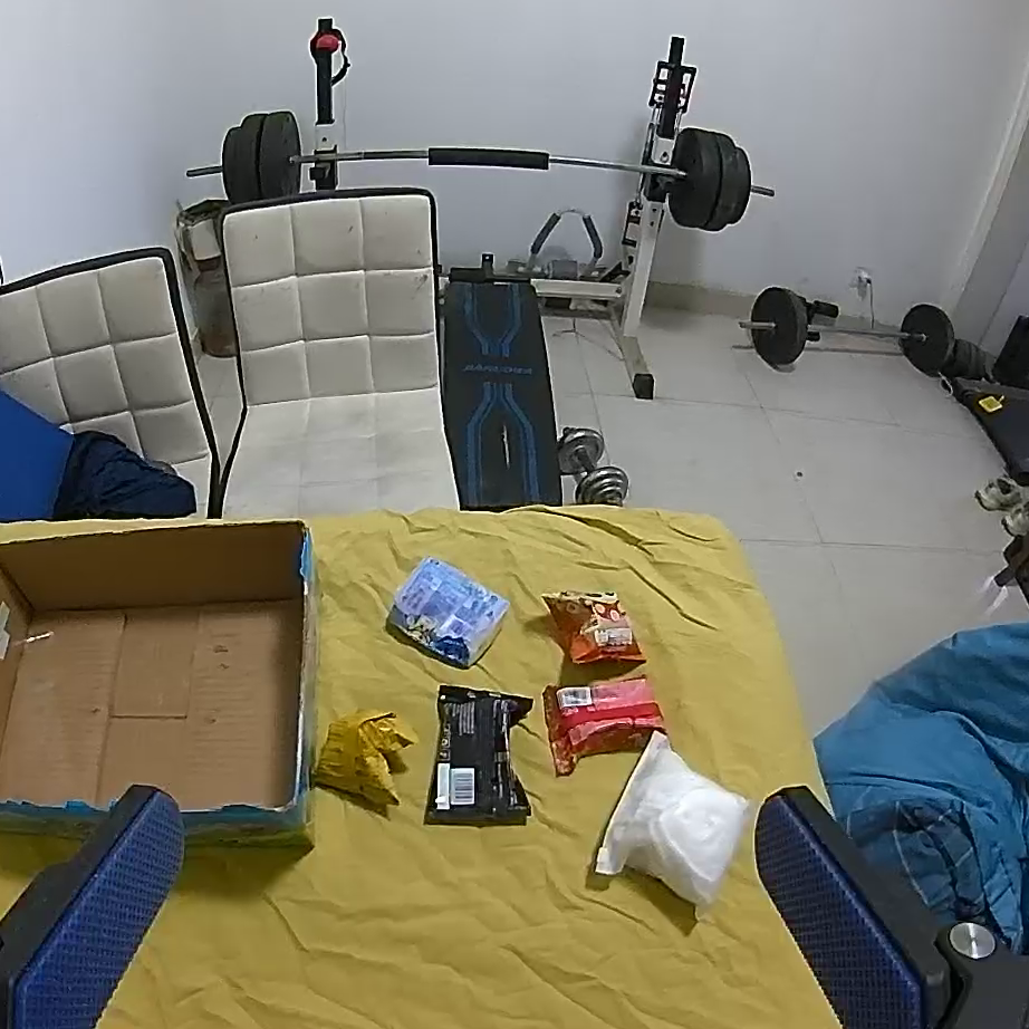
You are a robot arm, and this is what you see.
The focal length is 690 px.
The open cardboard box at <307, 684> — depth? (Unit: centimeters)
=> 51.1 cm
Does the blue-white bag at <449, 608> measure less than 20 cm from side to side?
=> yes
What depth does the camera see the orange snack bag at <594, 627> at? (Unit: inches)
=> 24.3 in
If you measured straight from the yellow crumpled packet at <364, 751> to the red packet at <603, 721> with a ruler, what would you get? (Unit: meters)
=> 0.205 m
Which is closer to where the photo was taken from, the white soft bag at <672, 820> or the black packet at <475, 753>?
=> the white soft bag
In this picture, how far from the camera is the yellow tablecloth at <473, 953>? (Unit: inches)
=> 19.2 in
